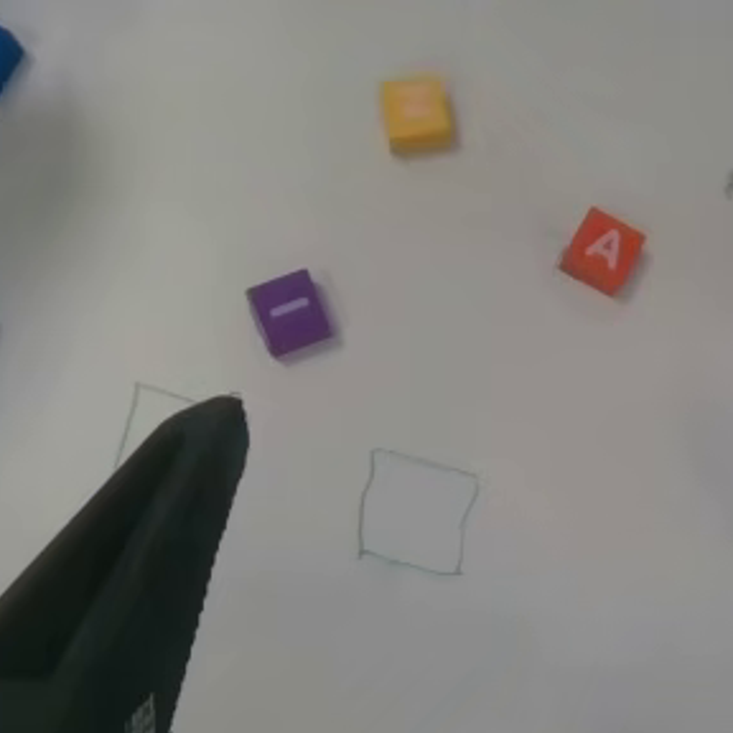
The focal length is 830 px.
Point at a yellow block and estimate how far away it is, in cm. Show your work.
Location: (416, 100)
Edges: (411, 77), (423, 150)
Apparent size = sqrt((423 - 411)^2 + (150 - 77)^2) = 74 px
Real size: about 3.4 cm
Distance from the camera = focal length * real size / apparent size = 830 * 3.4 / 74 = 38.1 cm
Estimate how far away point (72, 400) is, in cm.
37.0
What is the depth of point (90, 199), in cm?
38.3
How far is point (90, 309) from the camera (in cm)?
37.6
